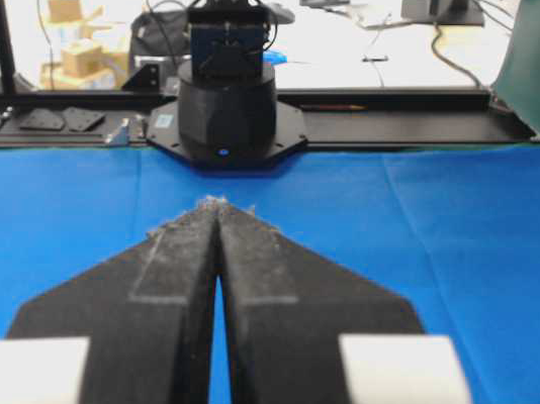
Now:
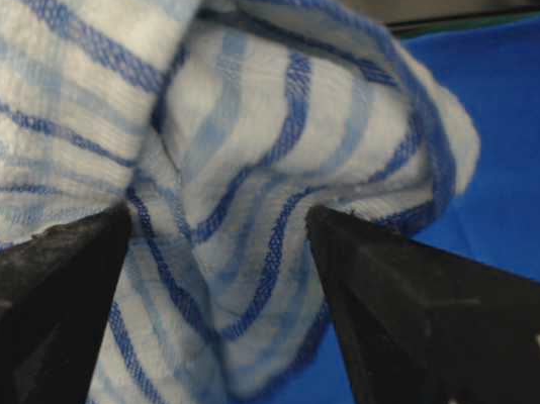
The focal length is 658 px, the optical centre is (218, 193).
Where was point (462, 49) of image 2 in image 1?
[451, 163]
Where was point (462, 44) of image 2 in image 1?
[452, 160]
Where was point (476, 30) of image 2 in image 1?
[463, 151]
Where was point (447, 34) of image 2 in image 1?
[441, 152]
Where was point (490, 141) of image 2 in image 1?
[462, 219]
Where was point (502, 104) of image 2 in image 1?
[474, 198]
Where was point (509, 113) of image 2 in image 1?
[478, 204]
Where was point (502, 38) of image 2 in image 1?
[481, 159]
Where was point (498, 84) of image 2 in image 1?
[473, 186]
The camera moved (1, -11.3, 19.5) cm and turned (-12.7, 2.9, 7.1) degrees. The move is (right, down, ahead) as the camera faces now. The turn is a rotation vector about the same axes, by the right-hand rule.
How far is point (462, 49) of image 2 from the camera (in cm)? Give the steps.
Same point in image 1: (451, 163)
Lens distortion: small
Corrected for the turn = (451, 163) rotated by (12.7, -2.9, -7.1) degrees = (408, -13)
Parallax in y = -13 − 49 = -62 px
Pixels from centre = -13 − 193 = -206 px
Depth = (focal length × move down − pixels from centre × move ahead) / parallax = (658 × (-11.3) − (-206) × 19.5) / (-62) = (-7435.4 − (-4017)) / (-62) = -3418.4 / (-62) = 55.1 cm
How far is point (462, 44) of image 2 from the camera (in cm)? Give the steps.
Same point in image 1: (452, 160)
Lens distortion: small
Corrected for the turn = (452, 160) rotated by (12.7, -2.9, -7.1) degrees = (409, -16)
Parallax in y = -16 − 44 = -60 px
Pixels from centre = -16 − 193 = -209 px
Depth = (focal length × move down − pixels from centre × move ahead) / parallax = (658 × (-11.3) − (-209) × 19.5) / (-60) = (-7435.4 − (-4075.5)) / (-60) = -3359.9 / (-60) = 56.0 cm
